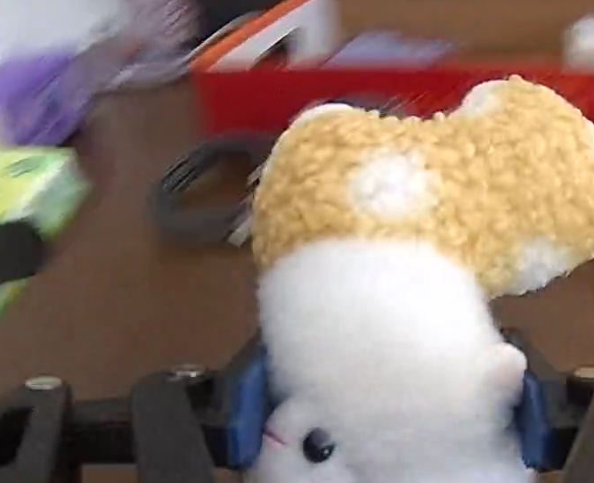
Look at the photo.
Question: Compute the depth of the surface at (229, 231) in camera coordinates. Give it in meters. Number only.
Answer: 0.351

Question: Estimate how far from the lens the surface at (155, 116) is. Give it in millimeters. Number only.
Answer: 543

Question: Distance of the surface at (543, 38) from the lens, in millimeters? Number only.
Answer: 508

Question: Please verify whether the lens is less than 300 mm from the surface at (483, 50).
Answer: No

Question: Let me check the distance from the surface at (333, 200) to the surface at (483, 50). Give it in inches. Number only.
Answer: 18.0

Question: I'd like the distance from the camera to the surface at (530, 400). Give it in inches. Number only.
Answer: 4.1

